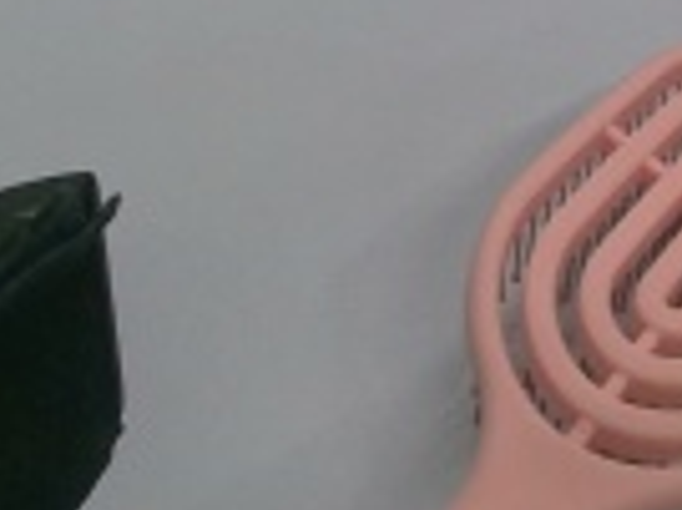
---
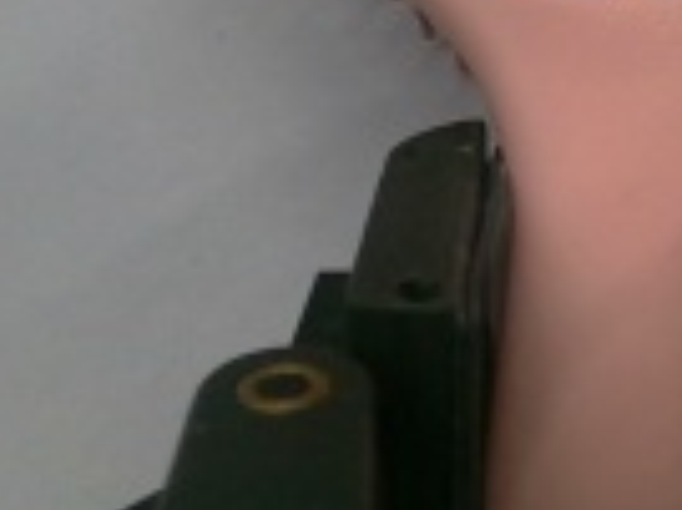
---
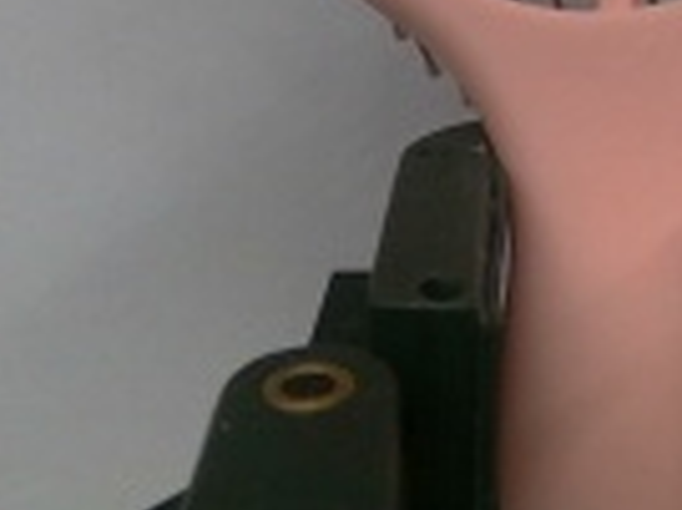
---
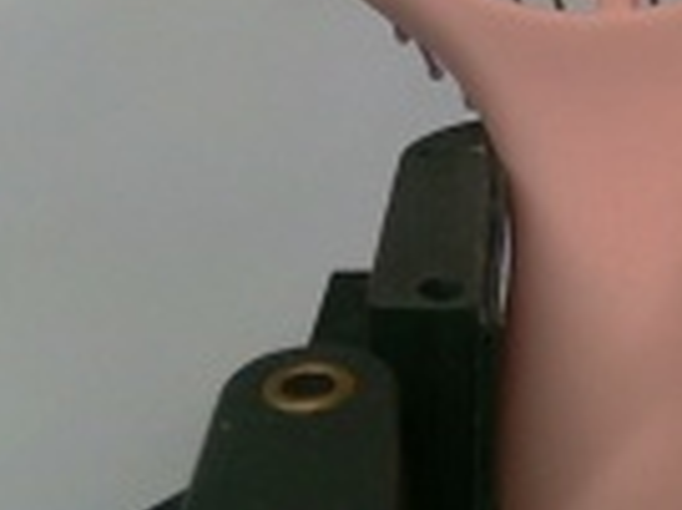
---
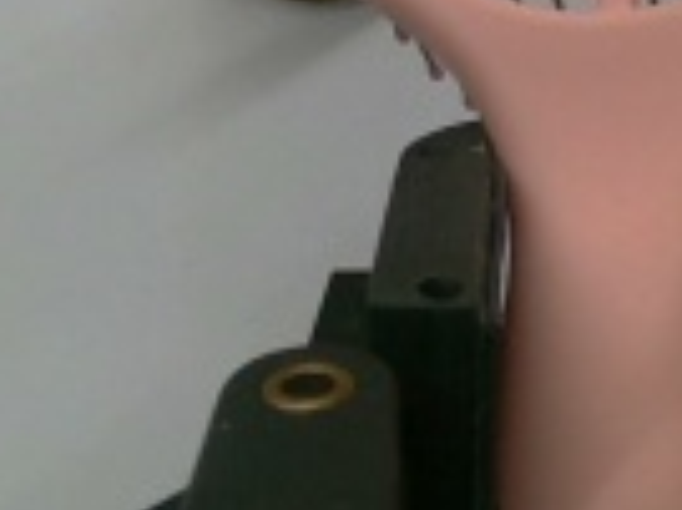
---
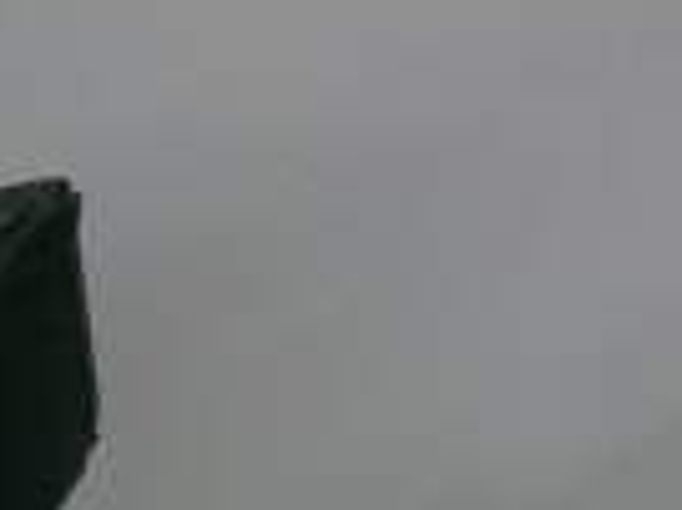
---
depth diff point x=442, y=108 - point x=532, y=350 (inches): 1.3
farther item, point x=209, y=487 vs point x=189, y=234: point x=189, y=234
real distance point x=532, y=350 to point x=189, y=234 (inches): 2.2
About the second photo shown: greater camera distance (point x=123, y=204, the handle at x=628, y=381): point x=123, y=204
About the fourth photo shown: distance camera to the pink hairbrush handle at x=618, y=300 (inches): 2.9
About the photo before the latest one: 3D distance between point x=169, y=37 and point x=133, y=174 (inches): 1.9
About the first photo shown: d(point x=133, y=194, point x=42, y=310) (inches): 6.4
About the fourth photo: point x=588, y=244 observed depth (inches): 3.0
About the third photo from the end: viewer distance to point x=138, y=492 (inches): 8.7
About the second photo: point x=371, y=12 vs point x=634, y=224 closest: point x=634, y=224
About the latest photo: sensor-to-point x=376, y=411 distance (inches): 6.2
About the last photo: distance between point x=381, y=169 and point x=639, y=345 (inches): 2.1
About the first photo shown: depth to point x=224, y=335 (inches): 8.6
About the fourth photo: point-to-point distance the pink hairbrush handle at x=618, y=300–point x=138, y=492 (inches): 6.4
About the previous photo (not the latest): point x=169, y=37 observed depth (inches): 11.8
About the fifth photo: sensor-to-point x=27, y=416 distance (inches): 9.3
